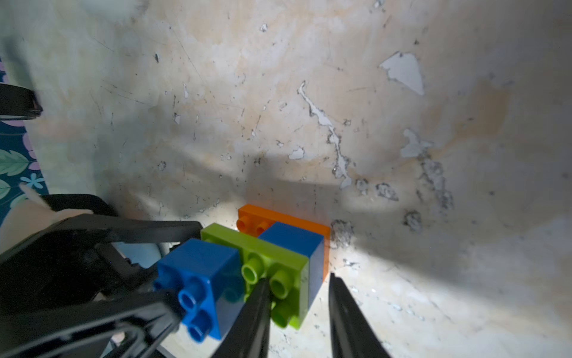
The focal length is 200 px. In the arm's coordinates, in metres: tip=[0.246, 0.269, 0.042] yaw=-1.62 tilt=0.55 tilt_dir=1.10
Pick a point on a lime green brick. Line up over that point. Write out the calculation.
Lime green brick: at (267, 260)
Spot straight below the gripper: (295, 289)
Gap right in the picture ≈ -0.012 m
Gap up in the picture ≈ 0.013 m
Picture right, in the arm's axes = (cos(yaw), sin(yaw)) = (cos(-1.62), sin(-1.62)) = (-0.049, -0.999)
Picture up, in the arm's axes = (-sin(yaw), cos(yaw)) = (0.999, -0.049)
Move = gap right * picture right + gap up * picture up = -0.012 * (-0.049, -0.999) + 0.013 * (0.999, -0.049) = (0.014, 0.011) m
New position = tip + move = (0.246, 0.269) + (0.014, 0.011) = (0.260, 0.280) m
Distance to move = sqrt(0.014^2 + 0.011^2) = 0.018 m
Lined up already (within 0.02 m)? 0.018 < 0.02, so yes
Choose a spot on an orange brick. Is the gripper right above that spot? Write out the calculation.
Orange brick: at (257, 219)
Spot straight below the gripper: (295, 289)
Gap right in the picture ≈ -0.040 m
Gap up in the picture ≈ 0.015 m
Picture right, in the arm's axes = (cos(yaw), sin(yaw)) = (cos(-1.62), sin(-1.62)) = (-0.049, -0.999)
Picture up, in the arm's axes = (-sin(yaw), cos(yaw)) = (0.999, -0.049)
Move = gap right * picture right + gap up * picture up = -0.040 * (-0.049, -0.999) + 0.015 * (0.999, -0.049) = (0.017, 0.039) m
New position = tip + move = (0.246, 0.269) + (0.017, 0.039) = (0.263, 0.308) m
Distance to move = sqrt(0.017^2 + 0.039^2) = 0.043 m
Lined up (within 0.02 m)? 0.043 >= 0.02, so no
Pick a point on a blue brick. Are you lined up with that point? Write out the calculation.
Blue brick: at (199, 270)
Spot straight below the gripper: (295, 289)
Gap right in the picture ≈ -0.034 m
Gap up in the picture ≈ 0.013 m
Picture right, in the arm's axes = (cos(yaw), sin(yaw)) = (cos(-1.62), sin(-1.62)) = (-0.049, -0.999)
Picture up, in the arm's axes = (-sin(yaw), cos(yaw)) = (0.999, -0.049)
Move = gap right * picture right + gap up * picture up = -0.034 * (-0.049, -0.999) + 0.013 * (0.999, -0.049) = (0.015, 0.033) m
New position = tip + move = (0.246, 0.269) + (0.015, 0.033) = (0.261, 0.302) m
Distance to move = sqrt(0.015^2 + 0.033^2) = 0.036 m
Lined up (within 0.02 m)? 0.036 >= 0.02, so no
